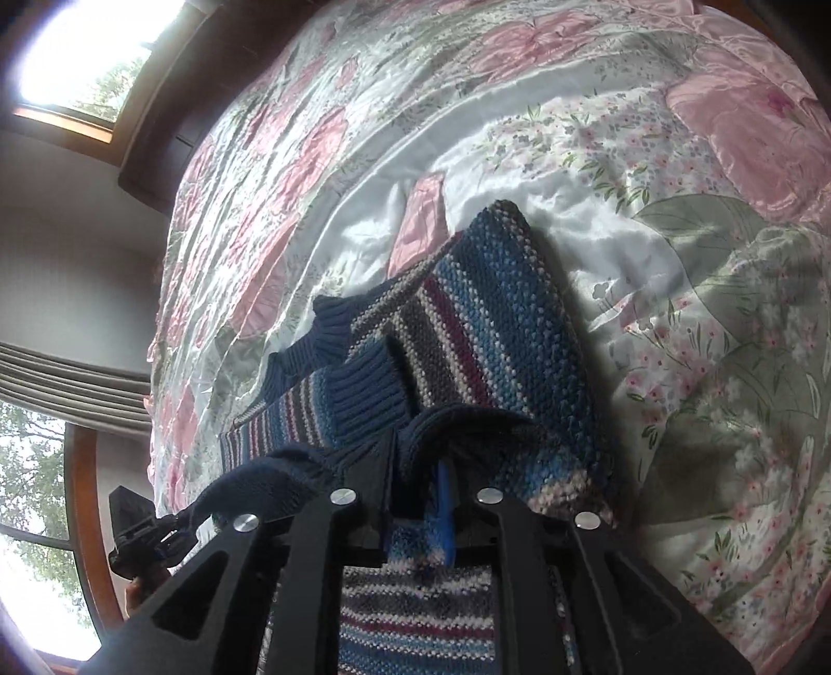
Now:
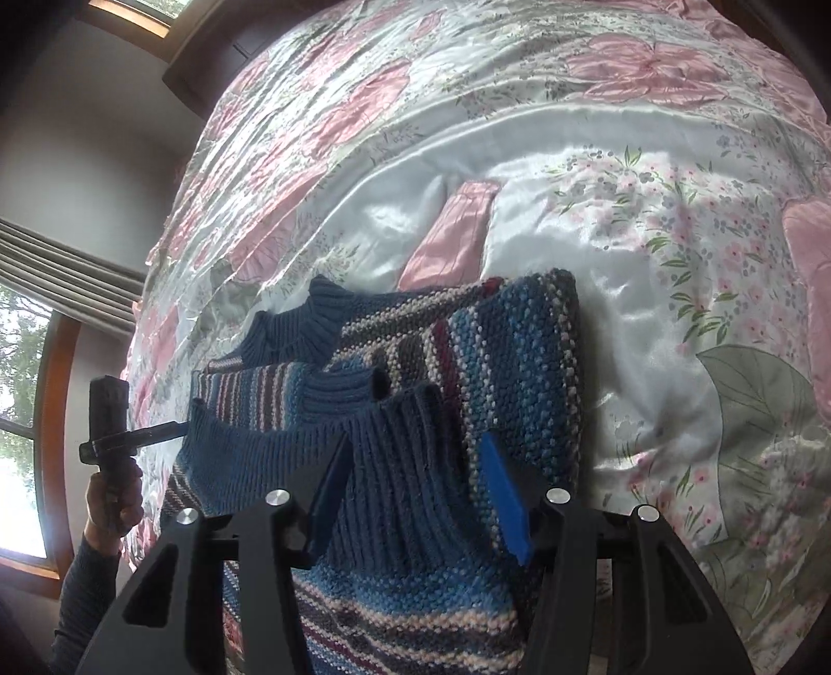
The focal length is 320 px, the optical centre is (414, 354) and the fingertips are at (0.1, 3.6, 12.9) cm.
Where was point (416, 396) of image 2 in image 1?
[427, 340]
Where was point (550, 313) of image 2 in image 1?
[503, 228]
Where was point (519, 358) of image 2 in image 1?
[493, 269]
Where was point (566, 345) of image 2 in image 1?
[523, 243]
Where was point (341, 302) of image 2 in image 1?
[344, 306]
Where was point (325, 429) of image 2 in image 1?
[357, 408]
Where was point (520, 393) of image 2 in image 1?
[503, 291]
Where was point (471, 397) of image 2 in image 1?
[468, 317]
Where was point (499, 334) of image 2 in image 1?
[473, 261]
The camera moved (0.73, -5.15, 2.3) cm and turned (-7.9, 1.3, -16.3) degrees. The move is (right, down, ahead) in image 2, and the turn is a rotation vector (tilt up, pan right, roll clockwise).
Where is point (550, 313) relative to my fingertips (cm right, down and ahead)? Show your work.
Match in image 1: (503, 228)
Lens distortion: too large to triangulate
Depth ≈ 11.4 cm
Right of the camera ≈ 5.2 cm
Down from the camera ≈ -1.5 cm
From the fingertips = (right, down, depth) - fingertips = (5.2, -1.5, 11.4) - (0.1, 3.6, 12.9) = (5.1, -5.1, -1.5) cm
Between the fingers? no
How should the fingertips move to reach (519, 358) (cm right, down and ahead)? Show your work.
Match in image 1: (493, 269)
Lens distortion: small
With the camera's turn undone = (493, 269) rotated by (7.9, -1.3, 16.3) degrees = (516, 247)
Shift in y = 247 - 358 = -111 px
Pixels from centre = 247 - 354 = -107 px
Depth = (focal length * move down - pixels from centre * move ahead) / shift = (320 * (-5.15) - (-107) * 2.3) / (-111) = (-1648 - (-246.1)) / (-111) = -1401.9 / (-111) = 12.6 cm
Right of the camera ≈ 4.3 cm
Down from the camera ≈ 0.2 cm
From the fingertips = (right, down, depth) - fingertips = (4.3, 0.2, 12.6) - (0.1, 3.6, 12.9) = (4.2, -3.4, -0.3) cm
Between the fingers? no
